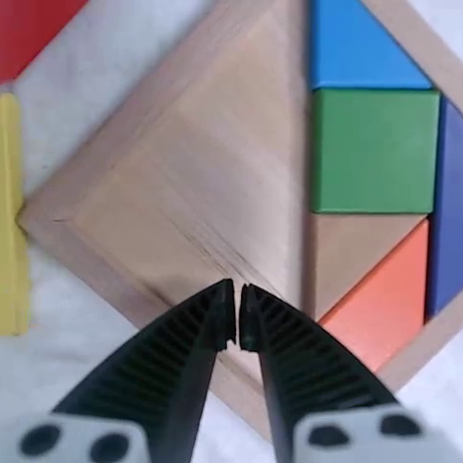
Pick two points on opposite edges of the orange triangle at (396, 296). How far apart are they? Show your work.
Real size ≈ 2.4 cm
Edges: (372, 270), (422, 324)
Size in pixels = √((422 - 372)² + (324 - 270)²) = 74 px
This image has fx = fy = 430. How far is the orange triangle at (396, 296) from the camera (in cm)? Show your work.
Depth = focal length · real size / size in pixels = 430 · 2.4 / 74 = 13.9 cm
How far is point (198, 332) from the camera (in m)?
0.102
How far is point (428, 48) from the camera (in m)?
0.124
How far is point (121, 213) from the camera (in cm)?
12.9
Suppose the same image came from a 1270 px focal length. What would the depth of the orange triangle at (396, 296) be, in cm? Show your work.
Depth = focal length · real size / size in pixels = 1270 · 2.4 / 74 = 41.2 cm
